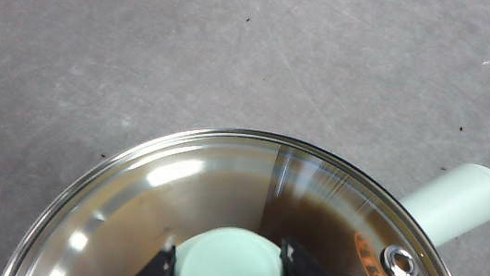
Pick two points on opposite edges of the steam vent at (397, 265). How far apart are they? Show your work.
Actual span ≈ 1.1 cm
Edge pixels: (389, 274), (409, 254)
Span in pixels = √((409 − 389)² + (274 − 254)²) = 28 px
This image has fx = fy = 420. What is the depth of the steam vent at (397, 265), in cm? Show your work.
Depth = focal length × actual span / span in pixels = 420 × 1.1 / 28 = 16.5 cm
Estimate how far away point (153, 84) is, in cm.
40.9
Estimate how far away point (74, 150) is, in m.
0.36
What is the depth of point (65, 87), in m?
0.40
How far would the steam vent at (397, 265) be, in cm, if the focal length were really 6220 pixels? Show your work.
Depth = focal length × actual span / span in pixels = 6220 × 1.1 / 28 = 244.4 cm
